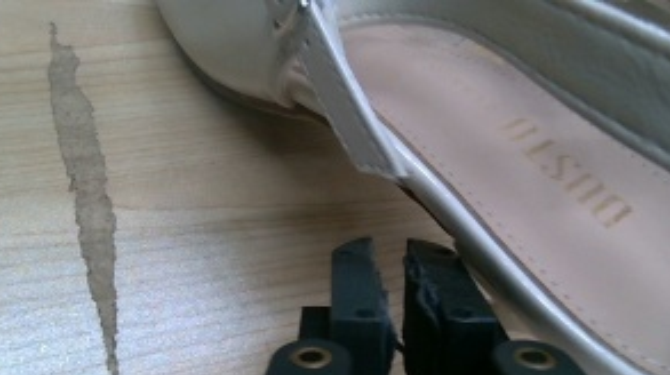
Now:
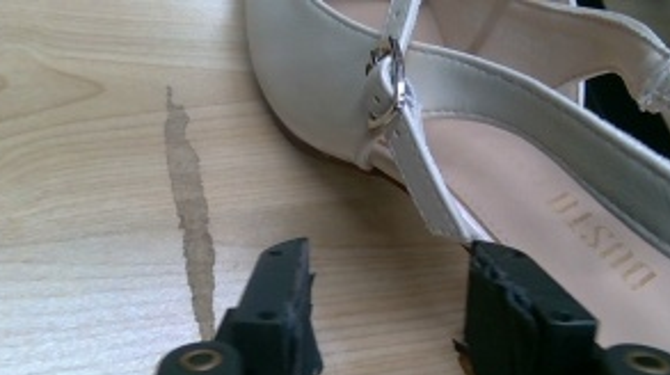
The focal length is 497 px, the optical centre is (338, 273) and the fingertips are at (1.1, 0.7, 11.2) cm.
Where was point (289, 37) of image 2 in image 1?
out of view
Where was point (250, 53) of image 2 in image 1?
out of view
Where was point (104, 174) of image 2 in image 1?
out of view
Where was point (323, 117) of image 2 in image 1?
[230, 43]
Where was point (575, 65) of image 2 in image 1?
out of view
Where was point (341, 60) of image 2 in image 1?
out of view
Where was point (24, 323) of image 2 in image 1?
out of view
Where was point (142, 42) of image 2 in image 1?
out of view
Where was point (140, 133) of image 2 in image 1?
[16, 78]
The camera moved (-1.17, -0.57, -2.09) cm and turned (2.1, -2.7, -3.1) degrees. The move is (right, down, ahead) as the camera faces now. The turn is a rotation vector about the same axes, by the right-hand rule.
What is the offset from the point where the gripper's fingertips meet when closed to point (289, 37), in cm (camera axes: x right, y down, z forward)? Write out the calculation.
Same point in image 1: out of view, so can't triangulate
Depth: about 13.8 cm
Right of the camera = (x - centre x) * depth / focal length = (289 - 338) * 13.8 / 497 = -1.4 cm
Down from the camera = (y - centre y) * depth / focal length = (37 - 273) * 13.8 / 497 = -6.6 cm
Offset = (right, down, depth) - fingertips = (-1.4, -6.6, 13.8) - (1.1, 0.7, 11.2) = (-2.5, -7.3, 2.6) cm
Between the fingers? no
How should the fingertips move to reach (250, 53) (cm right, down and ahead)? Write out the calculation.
Same point in image 1: out of view, so can't triangulate
Depth: about 15.9 cm
Right of the camera = (x - centre x) * depth / focal length = (250 - 338) * 15.9 / 497 = -2.8 cm
Down from the camera = (y - centre y) * depth / focal length = (53 - 273) * 15.9 / 497 = -7.0 cm
Offset = (right, down, depth) - fingertips = (-2.8, -7.0, 15.9) - (1.1, 0.7, 11.2) = (-3.9, -7.7, 4.7) cm
Between the fingers? no
